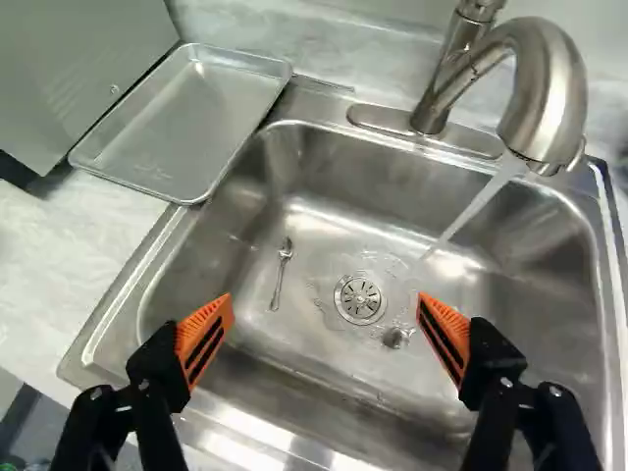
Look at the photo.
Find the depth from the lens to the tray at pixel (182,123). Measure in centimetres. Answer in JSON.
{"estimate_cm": 37.8}

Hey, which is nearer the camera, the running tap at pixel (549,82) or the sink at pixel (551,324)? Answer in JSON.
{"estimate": "running tap"}

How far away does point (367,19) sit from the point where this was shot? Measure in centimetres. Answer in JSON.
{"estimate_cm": 35.9}

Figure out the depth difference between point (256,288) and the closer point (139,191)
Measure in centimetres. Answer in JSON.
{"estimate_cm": 15.4}

